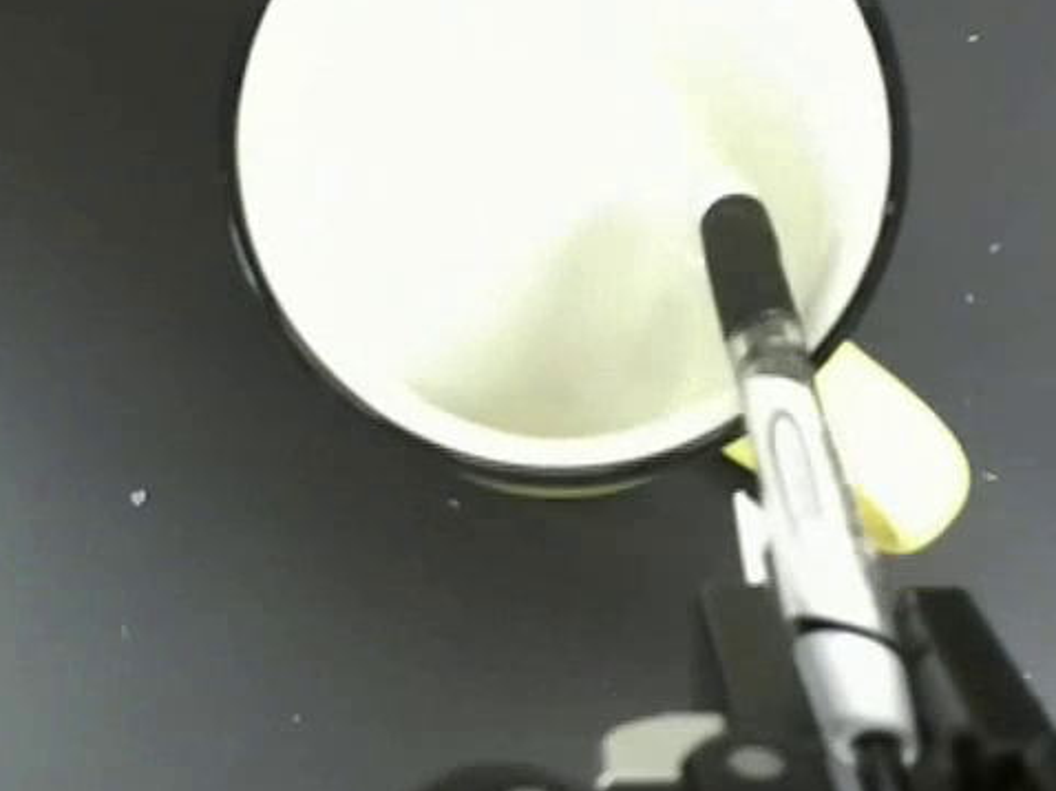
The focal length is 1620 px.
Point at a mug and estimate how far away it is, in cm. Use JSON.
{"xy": [571, 34], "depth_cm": 24.1}
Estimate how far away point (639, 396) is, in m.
0.23
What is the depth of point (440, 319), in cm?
23.8
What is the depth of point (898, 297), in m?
0.31
